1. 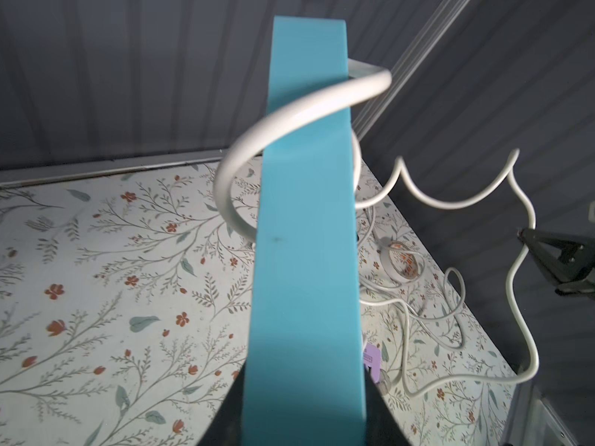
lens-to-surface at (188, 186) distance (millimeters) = 439
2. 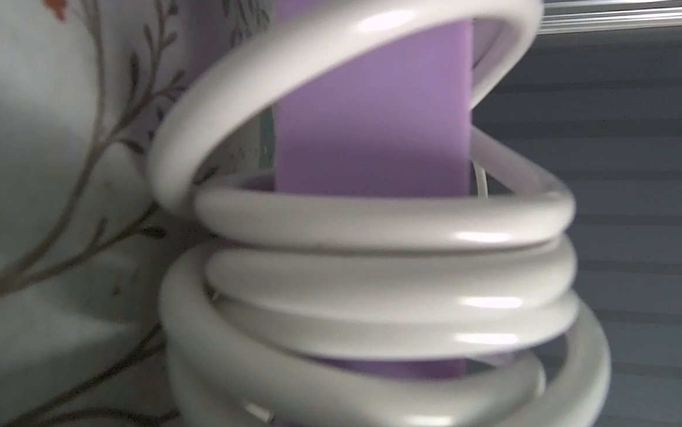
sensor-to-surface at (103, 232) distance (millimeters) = 68
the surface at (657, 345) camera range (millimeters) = 457
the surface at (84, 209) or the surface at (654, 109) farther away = surface at (654, 109)
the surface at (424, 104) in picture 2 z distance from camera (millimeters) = 59
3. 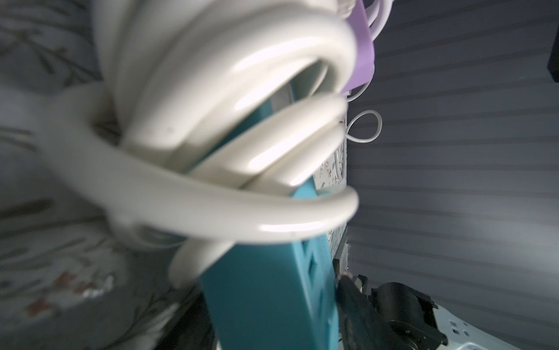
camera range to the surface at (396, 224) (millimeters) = 561
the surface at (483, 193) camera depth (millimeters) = 473
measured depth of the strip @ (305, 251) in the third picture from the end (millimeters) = 75
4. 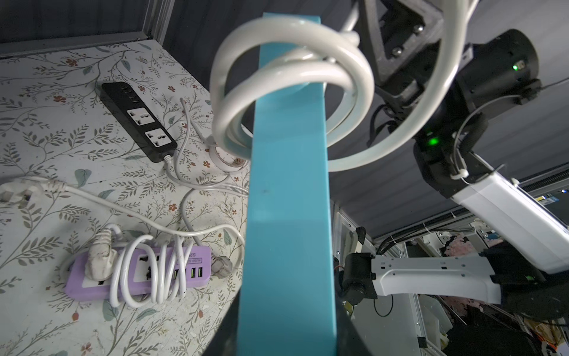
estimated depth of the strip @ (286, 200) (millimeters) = 76
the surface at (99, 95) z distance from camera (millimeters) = 381
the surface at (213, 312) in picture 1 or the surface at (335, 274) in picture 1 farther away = surface at (213, 312) in picture 1
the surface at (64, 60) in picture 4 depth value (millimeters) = 370
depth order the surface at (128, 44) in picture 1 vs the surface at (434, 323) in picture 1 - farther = surface at (434, 323) in picture 1
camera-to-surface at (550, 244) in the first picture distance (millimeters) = 366
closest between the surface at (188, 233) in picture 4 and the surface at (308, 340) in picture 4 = surface at (308, 340) in picture 4
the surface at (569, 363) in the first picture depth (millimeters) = 541
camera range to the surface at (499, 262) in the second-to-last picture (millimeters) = 474
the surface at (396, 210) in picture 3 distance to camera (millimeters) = 557
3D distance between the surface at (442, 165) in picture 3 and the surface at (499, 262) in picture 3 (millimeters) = 251
